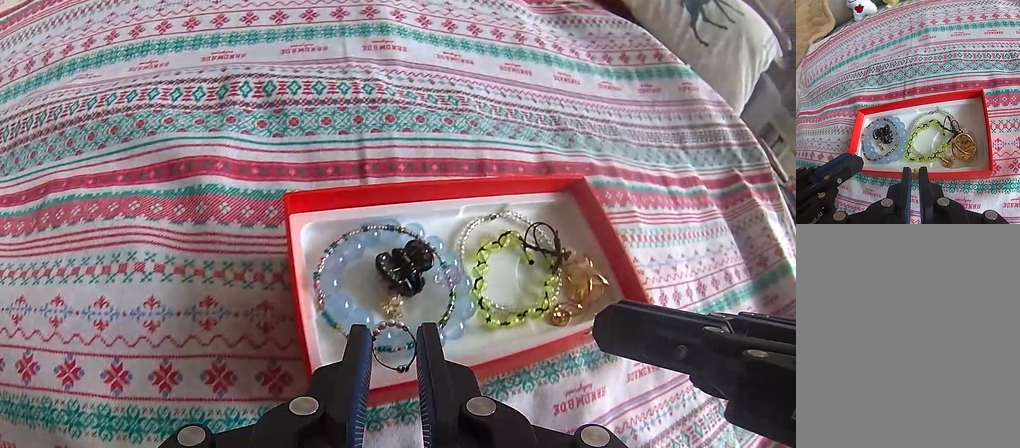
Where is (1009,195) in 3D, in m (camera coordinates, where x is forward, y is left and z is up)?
(0.132, -0.119, -0.094)

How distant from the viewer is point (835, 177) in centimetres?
12.8

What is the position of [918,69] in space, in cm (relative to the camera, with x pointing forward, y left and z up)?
(27.0, -1.9, 7.5)

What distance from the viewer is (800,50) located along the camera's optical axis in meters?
0.72

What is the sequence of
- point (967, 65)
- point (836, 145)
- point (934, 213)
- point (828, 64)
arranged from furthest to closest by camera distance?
point (828, 64) → point (836, 145) → point (967, 65) → point (934, 213)

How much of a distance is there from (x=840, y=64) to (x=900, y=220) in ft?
1.56

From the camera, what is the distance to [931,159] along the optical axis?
16.5 cm

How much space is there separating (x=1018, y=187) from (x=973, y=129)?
3.70 inches

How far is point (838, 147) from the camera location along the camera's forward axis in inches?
10.74

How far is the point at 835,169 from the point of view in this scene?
0.451 feet

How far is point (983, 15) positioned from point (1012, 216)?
1.232 feet

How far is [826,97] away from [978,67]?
37.1 centimetres

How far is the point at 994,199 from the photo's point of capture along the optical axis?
13.7 cm

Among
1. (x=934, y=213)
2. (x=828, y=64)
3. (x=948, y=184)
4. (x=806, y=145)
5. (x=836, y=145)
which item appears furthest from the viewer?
(x=828, y=64)

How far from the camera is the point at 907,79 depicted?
27.6cm

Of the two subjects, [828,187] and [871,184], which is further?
[871,184]

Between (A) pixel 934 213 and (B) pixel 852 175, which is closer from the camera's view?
(A) pixel 934 213

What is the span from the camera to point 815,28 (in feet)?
2.14

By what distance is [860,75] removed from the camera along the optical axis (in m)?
0.34

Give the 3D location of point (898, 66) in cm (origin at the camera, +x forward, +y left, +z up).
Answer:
(29.6, 2.0, 9.0)

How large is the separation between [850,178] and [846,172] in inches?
4.51

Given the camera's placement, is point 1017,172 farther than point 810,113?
No

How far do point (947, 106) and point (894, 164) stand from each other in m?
0.10
